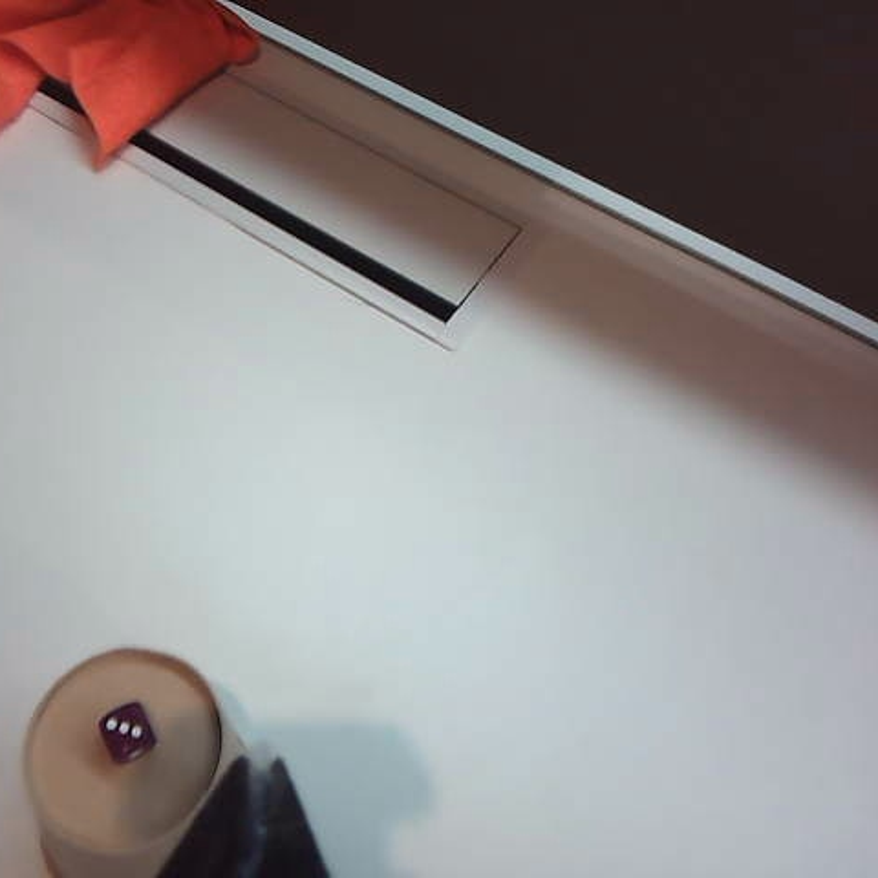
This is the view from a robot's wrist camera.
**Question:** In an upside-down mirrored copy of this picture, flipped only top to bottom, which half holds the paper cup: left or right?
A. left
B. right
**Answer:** A.

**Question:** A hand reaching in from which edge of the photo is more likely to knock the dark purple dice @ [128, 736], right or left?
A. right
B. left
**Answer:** B.

